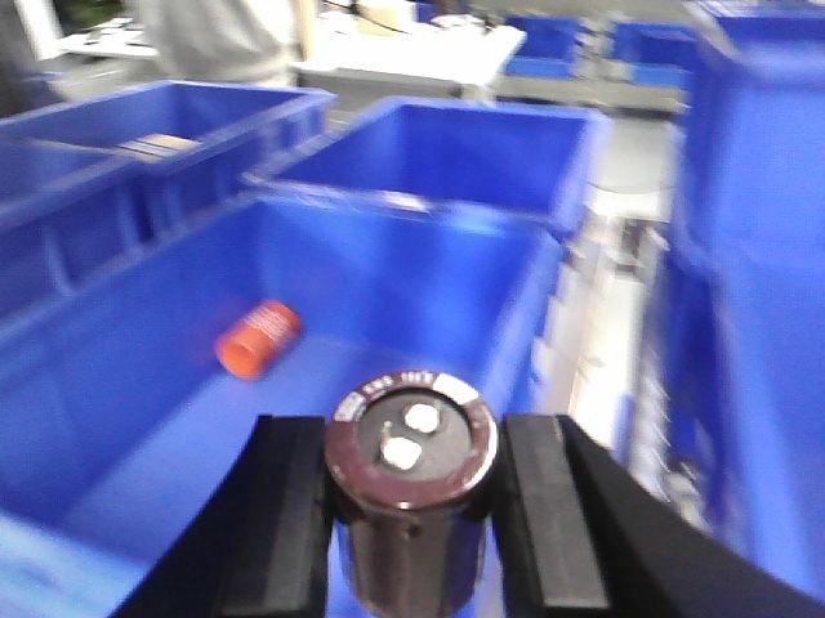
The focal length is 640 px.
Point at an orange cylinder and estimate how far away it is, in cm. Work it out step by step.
Pixel: (259, 335)
Endpoints: (226, 370), (289, 307)
Apparent size = √((289 − 226)² + (370 − 307)²) = 89 px
Physical size ≈ 9.4 cm
Distance = focal length × physical size / apparent size = 640 × 9.4 / 89 = 67.6 cm
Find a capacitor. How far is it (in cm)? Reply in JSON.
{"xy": [410, 495], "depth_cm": 9.0}
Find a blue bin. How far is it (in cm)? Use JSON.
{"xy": [426, 276], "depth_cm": 63.1}
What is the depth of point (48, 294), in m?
0.634
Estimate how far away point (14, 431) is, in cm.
41.6
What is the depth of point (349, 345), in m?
0.671
